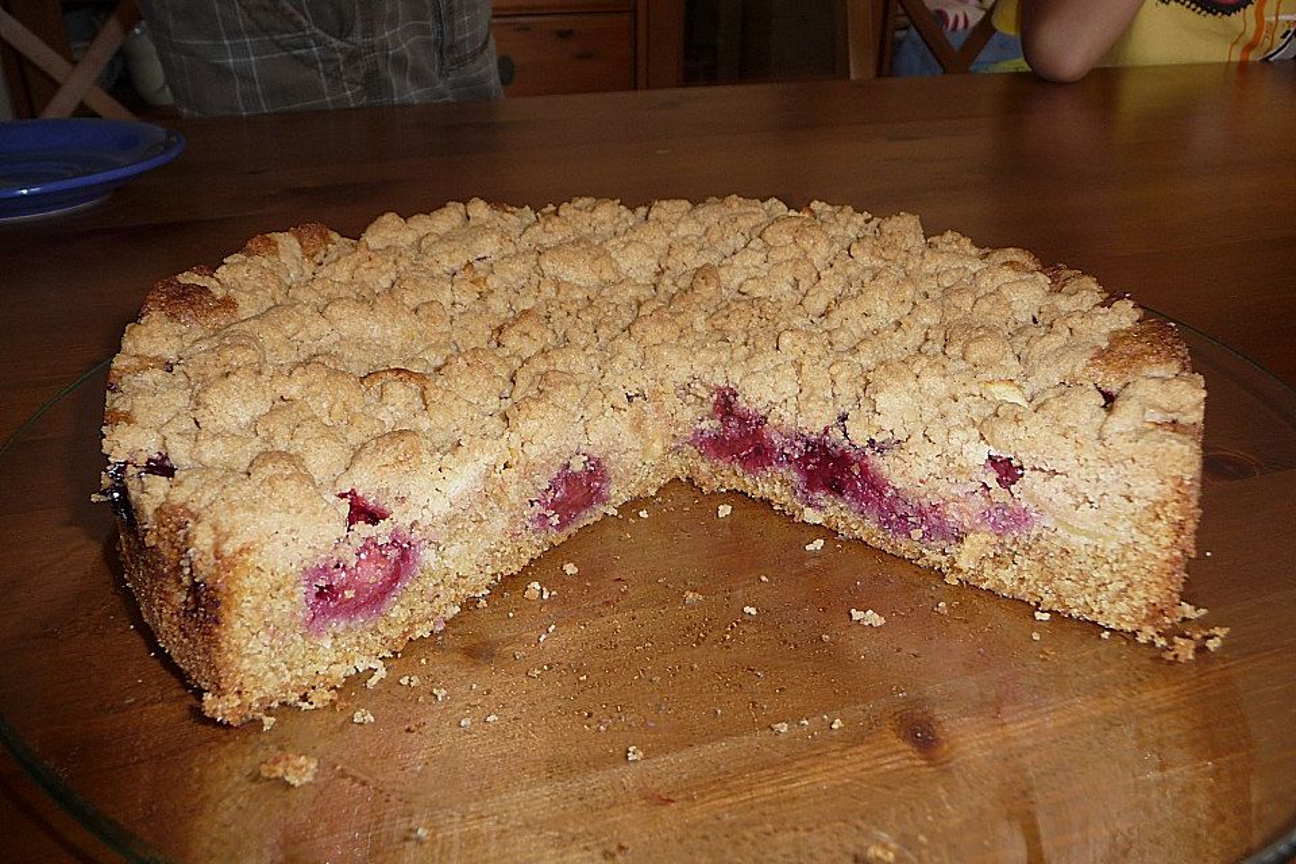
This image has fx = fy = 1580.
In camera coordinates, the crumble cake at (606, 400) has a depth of 376 millimeters.
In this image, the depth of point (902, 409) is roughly 363 millimeters.
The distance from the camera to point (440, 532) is 357 millimeters.
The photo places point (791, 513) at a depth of 384 millimeters.
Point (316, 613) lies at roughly 341 millimeters from the camera.
